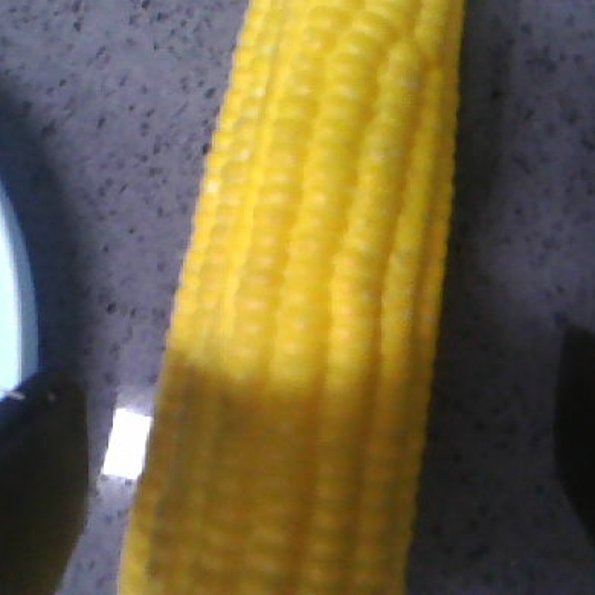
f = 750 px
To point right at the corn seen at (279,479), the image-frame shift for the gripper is down.
